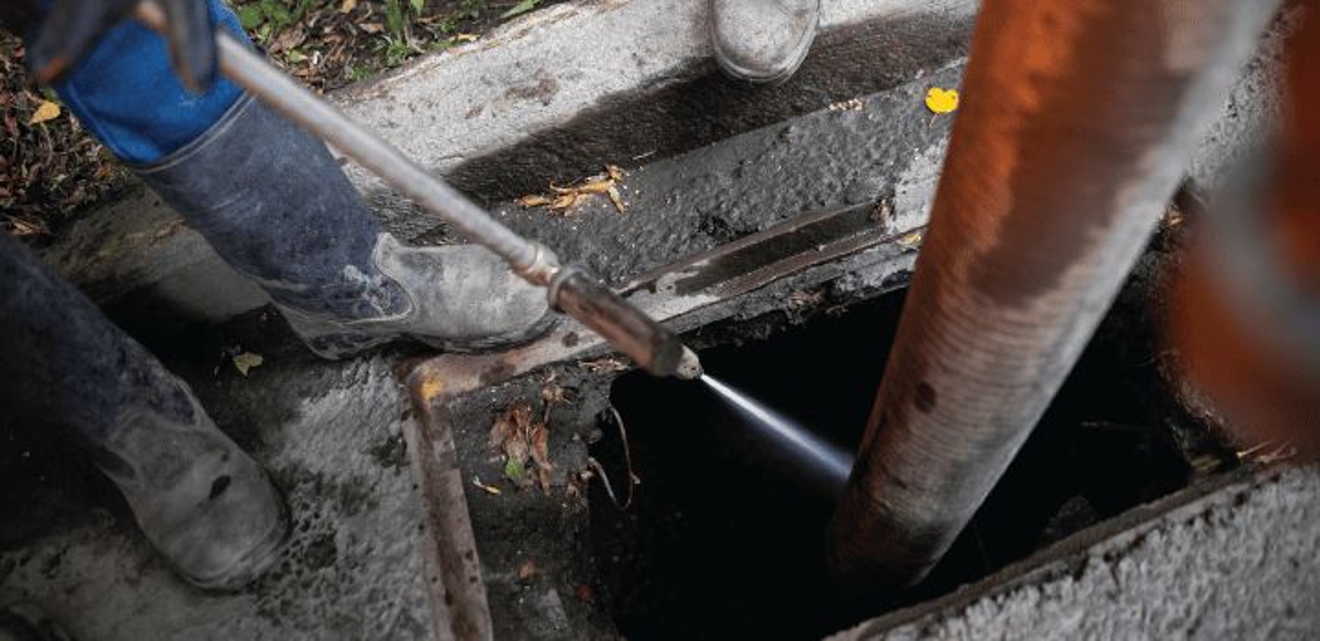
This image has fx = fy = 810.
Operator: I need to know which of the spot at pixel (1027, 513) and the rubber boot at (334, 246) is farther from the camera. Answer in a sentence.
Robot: The spot at pixel (1027, 513) lies farther out.
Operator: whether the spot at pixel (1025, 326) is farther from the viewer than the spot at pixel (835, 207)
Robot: No.
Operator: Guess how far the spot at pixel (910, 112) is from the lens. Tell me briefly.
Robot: Estimated at 940 millimetres.
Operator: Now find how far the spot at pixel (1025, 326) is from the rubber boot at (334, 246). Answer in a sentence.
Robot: I'd say 574 millimetres.
